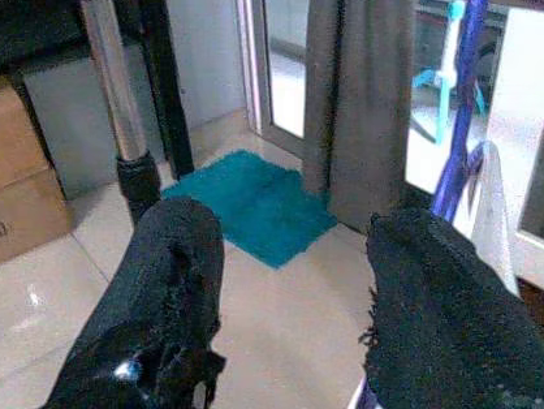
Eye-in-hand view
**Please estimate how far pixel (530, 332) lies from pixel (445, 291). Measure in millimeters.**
12 millimeters

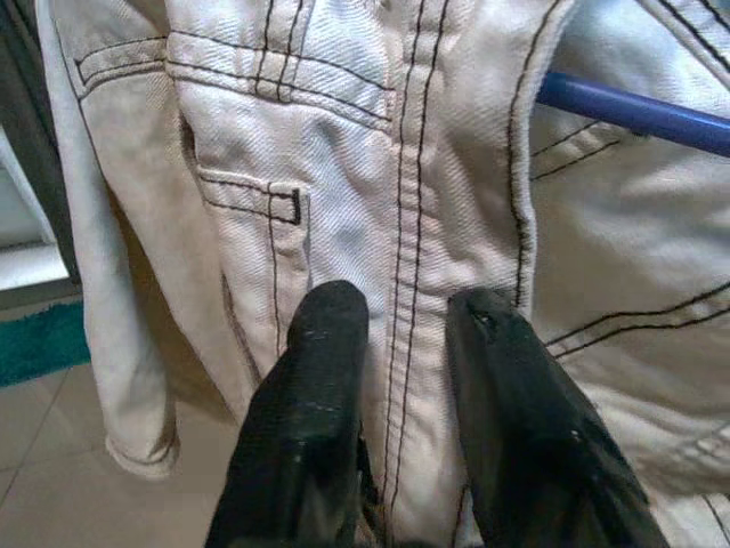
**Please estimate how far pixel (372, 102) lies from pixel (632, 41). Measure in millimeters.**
49 millimeters

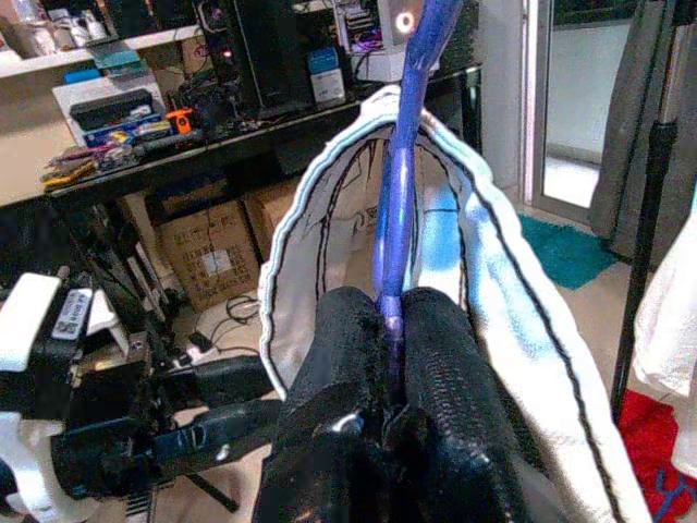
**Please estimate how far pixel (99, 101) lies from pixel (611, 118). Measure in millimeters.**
1382 millimeters

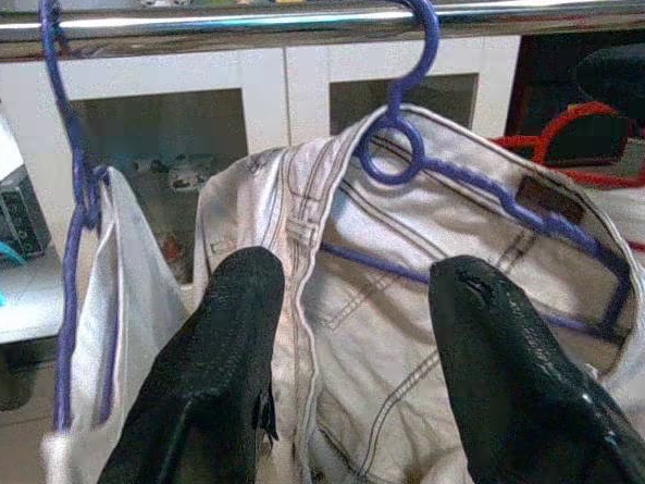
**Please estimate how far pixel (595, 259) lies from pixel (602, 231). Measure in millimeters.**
17 millimeters

